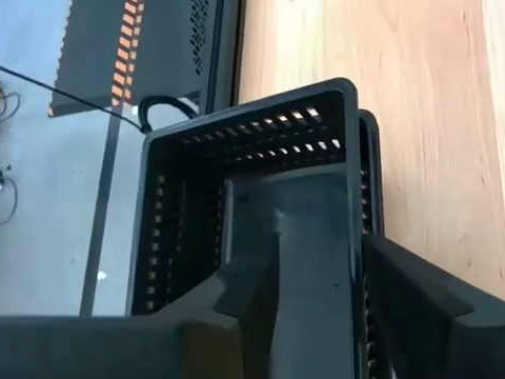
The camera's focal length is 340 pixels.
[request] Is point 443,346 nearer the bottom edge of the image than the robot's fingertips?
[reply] yes
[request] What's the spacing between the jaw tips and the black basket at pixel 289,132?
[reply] 7.2cm
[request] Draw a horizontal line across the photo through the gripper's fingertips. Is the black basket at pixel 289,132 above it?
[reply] yes
